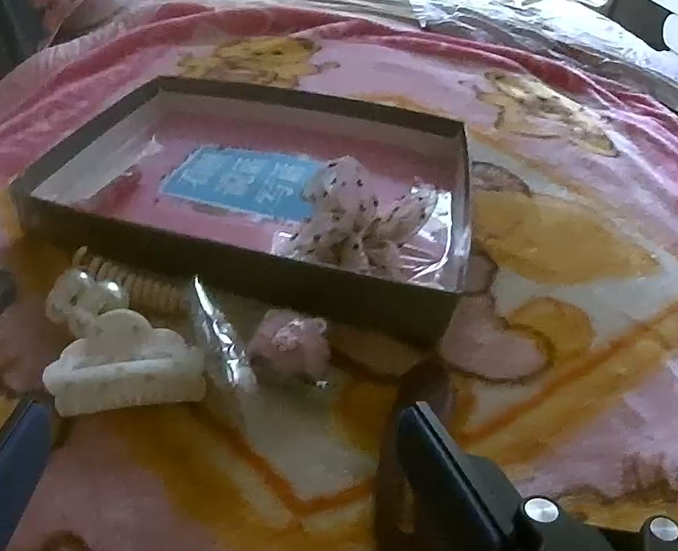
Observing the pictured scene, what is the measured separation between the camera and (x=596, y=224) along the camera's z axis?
386 millimetres

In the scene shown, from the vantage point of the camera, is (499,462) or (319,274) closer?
(499,462)

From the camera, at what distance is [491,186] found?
16.10 inches

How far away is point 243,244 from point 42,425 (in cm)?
22.4

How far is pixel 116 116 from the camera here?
1.275 feet

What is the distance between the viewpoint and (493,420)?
0.786 ft

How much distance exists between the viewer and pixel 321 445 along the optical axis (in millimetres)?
216

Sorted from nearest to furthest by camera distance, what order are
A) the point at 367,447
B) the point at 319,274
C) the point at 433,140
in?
the point at 367,447
the point at 319,274
the point at 433,140

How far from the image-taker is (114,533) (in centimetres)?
16.4

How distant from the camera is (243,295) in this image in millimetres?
280

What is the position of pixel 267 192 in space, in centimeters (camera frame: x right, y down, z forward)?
(-5.2, -6.1, 35.6)

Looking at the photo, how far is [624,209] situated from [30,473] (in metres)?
0.488

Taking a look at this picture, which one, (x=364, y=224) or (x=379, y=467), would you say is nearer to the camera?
(x=379, y=467)

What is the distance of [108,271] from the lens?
0.255 metres

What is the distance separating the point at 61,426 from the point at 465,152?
0.340m

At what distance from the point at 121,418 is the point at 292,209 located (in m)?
0.193

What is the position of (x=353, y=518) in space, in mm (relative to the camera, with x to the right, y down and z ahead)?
(10, 102, 190)

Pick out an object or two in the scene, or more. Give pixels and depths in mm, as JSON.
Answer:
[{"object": "dotted fabric bow", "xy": [355, 223], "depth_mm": 300}, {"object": "dark shallow box", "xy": [227, 263], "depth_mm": 265}]
